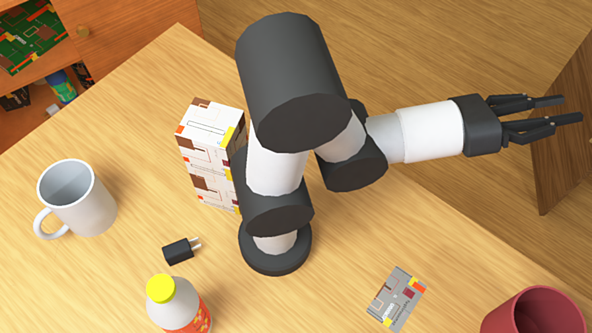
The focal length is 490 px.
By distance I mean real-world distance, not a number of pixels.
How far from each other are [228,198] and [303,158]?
263mm

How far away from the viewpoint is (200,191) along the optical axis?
74.5 centimetres

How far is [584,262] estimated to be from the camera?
1.384 metres

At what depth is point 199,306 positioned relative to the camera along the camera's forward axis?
600 millimetres

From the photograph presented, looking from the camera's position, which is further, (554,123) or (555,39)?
(555,39)

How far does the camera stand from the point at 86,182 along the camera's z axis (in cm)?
75.8

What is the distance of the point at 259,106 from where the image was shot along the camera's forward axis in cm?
39.3

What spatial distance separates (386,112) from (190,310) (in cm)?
120.3

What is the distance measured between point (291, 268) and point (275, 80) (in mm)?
387

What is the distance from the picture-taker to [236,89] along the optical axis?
0.903 metres

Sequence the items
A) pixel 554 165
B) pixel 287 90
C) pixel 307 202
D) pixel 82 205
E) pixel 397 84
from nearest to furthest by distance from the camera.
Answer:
1. pixel 287 90
2. pixel 307 202
3. pixel 82 205
4. pixel 554 165
5. pixel 397 84

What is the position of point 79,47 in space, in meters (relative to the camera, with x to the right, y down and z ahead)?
(-0.516, -0.284, 1.161)

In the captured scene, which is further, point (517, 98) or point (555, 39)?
point (555, 39)

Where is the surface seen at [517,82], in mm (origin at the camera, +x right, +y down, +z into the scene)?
(775, -295, 1708)

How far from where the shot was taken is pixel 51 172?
700 mm

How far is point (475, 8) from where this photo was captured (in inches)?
74.31

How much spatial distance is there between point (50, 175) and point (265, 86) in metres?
0.460
